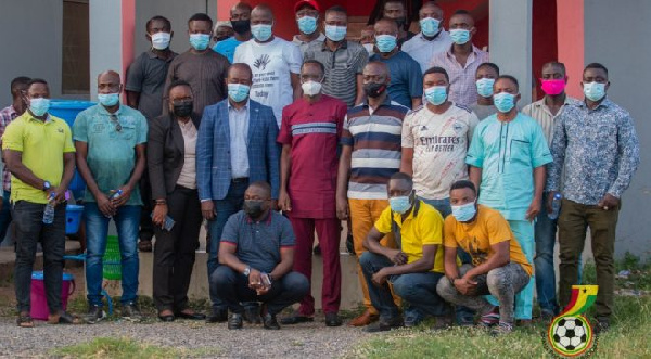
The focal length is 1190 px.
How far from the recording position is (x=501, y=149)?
8906mm

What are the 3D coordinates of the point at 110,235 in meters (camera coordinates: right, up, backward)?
(-1.92, -0.50, -10.67)

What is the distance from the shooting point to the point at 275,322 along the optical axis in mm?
9258

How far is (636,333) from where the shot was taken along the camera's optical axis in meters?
8.32

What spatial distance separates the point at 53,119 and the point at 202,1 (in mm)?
5454

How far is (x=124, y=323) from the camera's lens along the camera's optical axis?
957cm

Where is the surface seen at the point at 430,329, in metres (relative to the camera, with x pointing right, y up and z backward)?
(0.78, -1.11, -8.90)

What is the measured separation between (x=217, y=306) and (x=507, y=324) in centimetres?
237

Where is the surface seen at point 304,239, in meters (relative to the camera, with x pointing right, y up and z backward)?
(-0.17, -0.48, -9.55)

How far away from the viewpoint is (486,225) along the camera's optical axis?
8641mm

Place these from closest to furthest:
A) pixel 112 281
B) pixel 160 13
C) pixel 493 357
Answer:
pixel 493 357 → pixel 112 281 → pixel 160 13

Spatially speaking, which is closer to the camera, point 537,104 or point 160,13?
point 537,104

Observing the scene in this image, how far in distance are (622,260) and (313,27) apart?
13.8 feet

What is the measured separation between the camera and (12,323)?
9.62 m

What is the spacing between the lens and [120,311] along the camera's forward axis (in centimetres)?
1008

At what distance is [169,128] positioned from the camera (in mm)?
9680

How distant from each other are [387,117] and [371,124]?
0.46ft

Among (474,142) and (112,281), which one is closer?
(474,142)

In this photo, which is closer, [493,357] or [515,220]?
[493,357]

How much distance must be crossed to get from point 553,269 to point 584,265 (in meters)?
2.03

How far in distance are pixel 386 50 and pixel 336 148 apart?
913 millimetres

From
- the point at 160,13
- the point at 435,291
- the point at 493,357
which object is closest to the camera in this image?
the point at 493,357

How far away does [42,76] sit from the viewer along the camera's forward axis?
49.7ft
